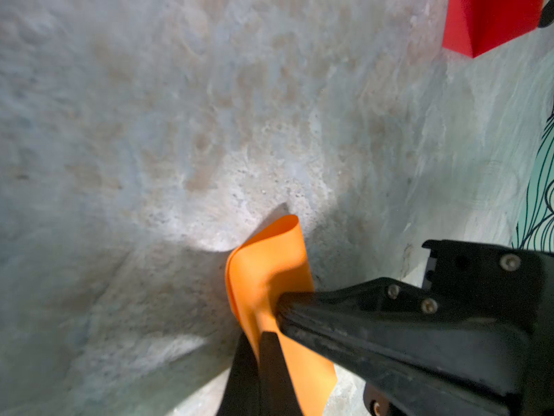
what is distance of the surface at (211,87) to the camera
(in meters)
0.070 meters.
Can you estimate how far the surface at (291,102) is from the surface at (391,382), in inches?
4.0 inches.
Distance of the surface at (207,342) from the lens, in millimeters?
84 millimeters.
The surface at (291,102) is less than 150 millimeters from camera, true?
Yes.
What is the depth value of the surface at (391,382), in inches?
3.4 inches.
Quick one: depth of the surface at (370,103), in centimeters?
12.2 centimeters.
